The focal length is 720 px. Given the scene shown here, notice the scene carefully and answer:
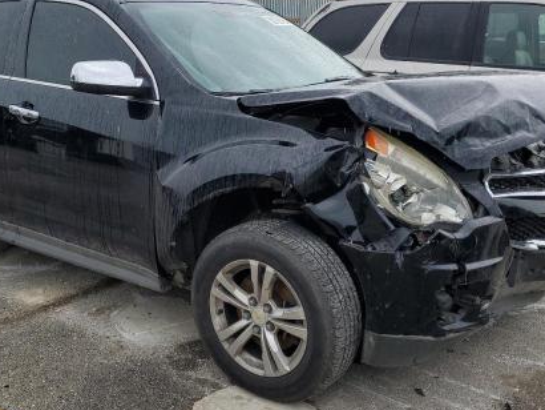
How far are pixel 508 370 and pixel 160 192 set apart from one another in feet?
6.14

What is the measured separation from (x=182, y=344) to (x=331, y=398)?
0.89 m

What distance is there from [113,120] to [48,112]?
49 cm

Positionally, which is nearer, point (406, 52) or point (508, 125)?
point (508, 125)

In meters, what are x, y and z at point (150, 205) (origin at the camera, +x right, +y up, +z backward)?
(-0.58, 0.00, -3.42)

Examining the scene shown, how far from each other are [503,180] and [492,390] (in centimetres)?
96

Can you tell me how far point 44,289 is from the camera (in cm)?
443

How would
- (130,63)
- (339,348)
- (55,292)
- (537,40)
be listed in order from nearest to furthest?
(339,348)
(130,63)
(55,292)
(537,40)

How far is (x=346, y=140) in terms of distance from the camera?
2907 millimetres

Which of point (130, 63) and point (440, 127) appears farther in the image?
point (130, 63)

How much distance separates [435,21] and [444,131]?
4.18 meters

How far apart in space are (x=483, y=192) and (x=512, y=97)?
1.91 feet

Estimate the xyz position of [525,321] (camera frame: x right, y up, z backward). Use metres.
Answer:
(1.39, -0.64, -4.11)

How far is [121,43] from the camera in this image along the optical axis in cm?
361

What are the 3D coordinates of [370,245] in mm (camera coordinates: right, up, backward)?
(373, -156, -2804)

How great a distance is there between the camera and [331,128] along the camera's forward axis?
2.96 meters

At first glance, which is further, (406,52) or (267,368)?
(406,52)

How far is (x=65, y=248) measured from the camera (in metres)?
3.94

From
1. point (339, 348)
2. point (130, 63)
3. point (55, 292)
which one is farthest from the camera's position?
point (55, 292)

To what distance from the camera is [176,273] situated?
11.6 ft

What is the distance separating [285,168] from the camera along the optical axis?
2939mm

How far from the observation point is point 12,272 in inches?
186

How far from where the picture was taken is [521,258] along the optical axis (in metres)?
3.15
